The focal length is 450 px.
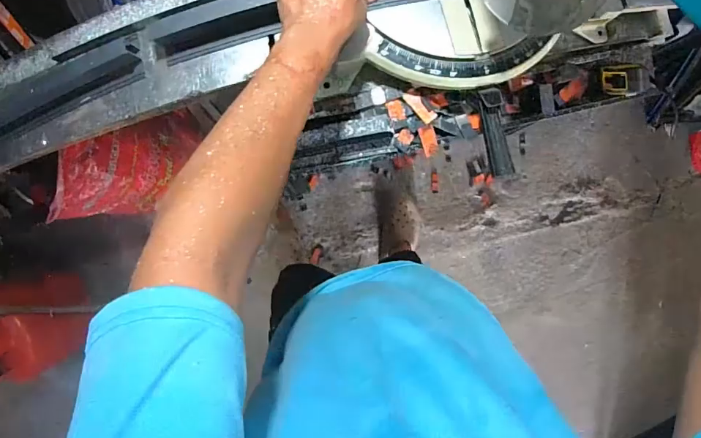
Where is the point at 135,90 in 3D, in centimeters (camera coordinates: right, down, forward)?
(-25.9, -14.9, 47.9)

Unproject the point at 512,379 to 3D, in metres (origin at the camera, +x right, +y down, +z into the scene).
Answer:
(0.130, 0.132, 0.332)

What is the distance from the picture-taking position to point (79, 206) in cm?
80.1

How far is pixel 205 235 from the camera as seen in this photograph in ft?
0.84

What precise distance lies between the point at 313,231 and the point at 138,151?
2.203ft

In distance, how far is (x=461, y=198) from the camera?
138.6cm

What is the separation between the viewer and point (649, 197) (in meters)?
1.35

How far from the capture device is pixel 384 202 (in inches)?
53.02

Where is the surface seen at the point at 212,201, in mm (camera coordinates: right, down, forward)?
(-84, -10, 264)

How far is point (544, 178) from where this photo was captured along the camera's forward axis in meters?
1.38

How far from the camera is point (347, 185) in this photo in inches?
53.92

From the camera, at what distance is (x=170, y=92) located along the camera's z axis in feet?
1.57

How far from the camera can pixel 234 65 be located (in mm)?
487
